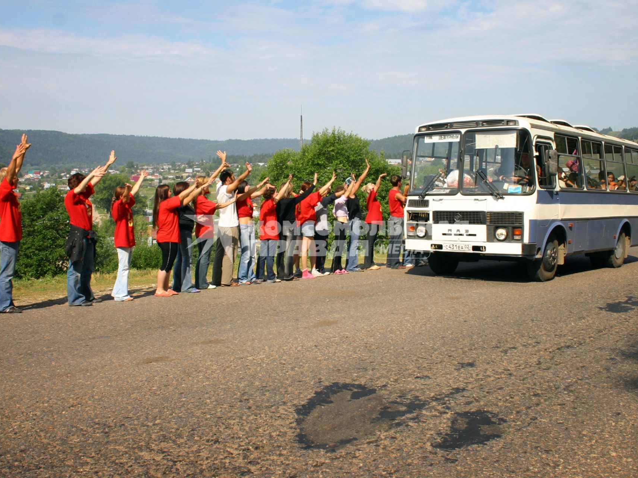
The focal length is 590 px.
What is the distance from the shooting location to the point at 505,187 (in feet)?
35.3

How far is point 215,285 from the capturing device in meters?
11.1

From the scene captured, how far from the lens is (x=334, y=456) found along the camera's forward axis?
367 centimetres

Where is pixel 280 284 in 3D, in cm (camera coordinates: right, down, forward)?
(-74, 88, 1137)

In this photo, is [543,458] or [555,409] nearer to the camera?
[543,458]

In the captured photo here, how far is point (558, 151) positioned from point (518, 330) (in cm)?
585

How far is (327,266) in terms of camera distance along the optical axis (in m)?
15.7

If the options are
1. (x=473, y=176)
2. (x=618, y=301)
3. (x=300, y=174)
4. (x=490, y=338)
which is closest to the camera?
(x=490, y=338)

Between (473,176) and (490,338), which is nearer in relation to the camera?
(490,338)

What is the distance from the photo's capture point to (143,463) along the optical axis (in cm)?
356

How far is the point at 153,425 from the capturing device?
4.15m

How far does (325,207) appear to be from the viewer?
12624 millimetres

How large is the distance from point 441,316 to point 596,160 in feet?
24.9

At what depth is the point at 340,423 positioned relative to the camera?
4.20m

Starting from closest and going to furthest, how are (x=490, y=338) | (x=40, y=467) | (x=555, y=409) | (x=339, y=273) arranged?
(x=40, y=467) → (x=555, y=409) → (x=490, y=338) → (x=339, y=273)

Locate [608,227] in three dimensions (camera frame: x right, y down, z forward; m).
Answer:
(6.73, -0.26, 13.56)

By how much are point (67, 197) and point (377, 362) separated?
210 inches

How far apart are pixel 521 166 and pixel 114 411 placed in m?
8.62

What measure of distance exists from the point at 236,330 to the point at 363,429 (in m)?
3.26

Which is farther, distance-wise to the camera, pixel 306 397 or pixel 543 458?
pixel 306 397

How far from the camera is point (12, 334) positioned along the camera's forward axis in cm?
696

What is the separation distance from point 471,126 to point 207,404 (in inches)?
336

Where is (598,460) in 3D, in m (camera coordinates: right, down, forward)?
(1.74, 1.38, 3.64)
